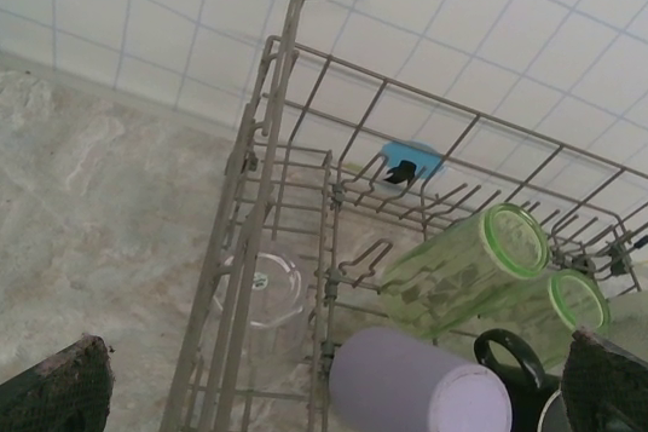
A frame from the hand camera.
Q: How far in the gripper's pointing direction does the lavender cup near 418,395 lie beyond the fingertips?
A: 5.1 in
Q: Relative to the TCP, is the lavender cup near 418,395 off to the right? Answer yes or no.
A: yes
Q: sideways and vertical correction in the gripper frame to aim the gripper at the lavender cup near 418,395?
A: 2.0 in right, 6.5 in down
